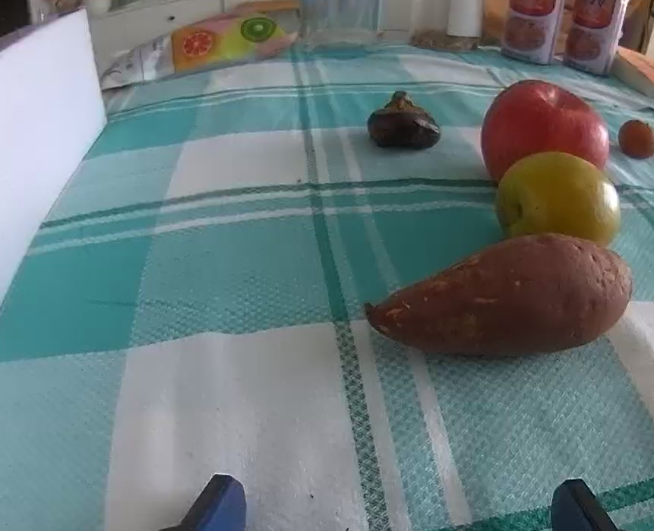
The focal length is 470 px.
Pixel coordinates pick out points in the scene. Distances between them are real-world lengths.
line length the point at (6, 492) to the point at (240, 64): 41.5 cm
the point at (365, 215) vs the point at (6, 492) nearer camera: The point at (6, 492)
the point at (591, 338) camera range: 13.5 cm
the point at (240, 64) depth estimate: 43.1 cm
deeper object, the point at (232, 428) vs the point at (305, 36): The point at (305, 36)
